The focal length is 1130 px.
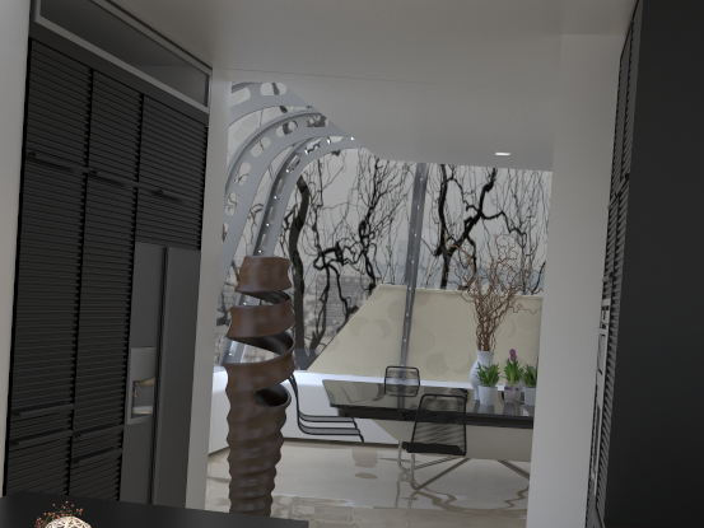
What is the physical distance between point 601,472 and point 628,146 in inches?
50.8

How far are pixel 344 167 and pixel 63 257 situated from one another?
7065 mm

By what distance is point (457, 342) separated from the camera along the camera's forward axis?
1243 cm

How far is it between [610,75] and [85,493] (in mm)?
3195

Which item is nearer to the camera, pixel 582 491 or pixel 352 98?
pixel 582 491

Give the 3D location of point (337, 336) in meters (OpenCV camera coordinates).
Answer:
(-0.15, 0.80, 12.36)

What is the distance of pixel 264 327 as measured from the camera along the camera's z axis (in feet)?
24.7

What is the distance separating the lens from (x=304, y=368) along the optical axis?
41.1 feet

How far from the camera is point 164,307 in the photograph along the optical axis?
6.21 m

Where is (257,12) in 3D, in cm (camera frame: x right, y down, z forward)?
(-45, -119, 540)

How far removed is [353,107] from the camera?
7915mm

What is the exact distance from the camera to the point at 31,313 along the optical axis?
186 inches

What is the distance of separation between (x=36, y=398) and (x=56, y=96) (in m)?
1.30

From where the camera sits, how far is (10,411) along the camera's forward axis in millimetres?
4568

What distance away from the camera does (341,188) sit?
12.0m

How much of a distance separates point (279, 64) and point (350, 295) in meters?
5.93

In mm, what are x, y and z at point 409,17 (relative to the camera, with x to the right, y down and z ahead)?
(264, -1141, 5326)

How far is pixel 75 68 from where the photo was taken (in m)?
5.02

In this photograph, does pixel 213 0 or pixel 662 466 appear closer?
pixel 662 466

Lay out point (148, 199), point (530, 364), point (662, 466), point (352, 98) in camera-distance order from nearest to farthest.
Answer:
point (662, 466) → point (148, 199) → point (352, 98) → point (530, 364)

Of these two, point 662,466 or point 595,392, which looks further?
point 595,392

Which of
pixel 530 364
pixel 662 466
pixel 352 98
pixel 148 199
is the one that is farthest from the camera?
pixel 530 364

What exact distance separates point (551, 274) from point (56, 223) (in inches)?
91.1
